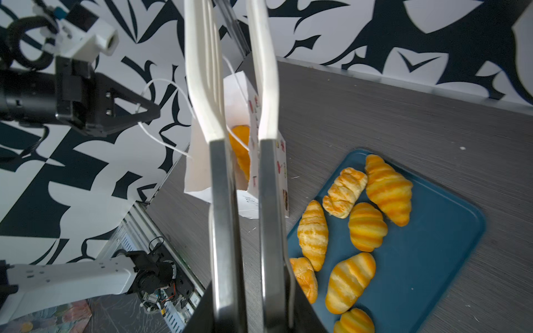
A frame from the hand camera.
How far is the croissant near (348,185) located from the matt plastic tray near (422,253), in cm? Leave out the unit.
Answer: 17.6
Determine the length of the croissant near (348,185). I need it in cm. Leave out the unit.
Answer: 11.0
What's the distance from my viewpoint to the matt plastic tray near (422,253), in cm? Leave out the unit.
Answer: 36.2
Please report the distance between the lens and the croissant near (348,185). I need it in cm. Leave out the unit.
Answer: 41.4
